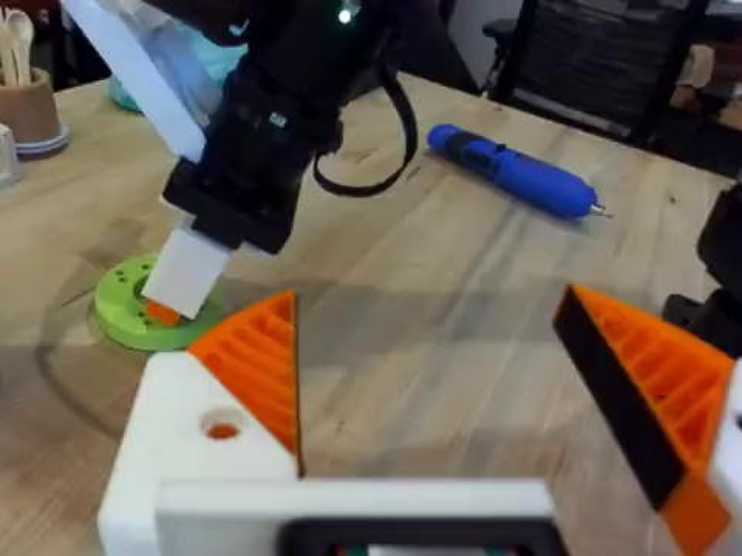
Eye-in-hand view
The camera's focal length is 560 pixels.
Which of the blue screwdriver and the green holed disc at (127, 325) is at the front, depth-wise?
green holed disc
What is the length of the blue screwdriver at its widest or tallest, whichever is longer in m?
0.216
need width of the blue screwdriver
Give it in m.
0.040
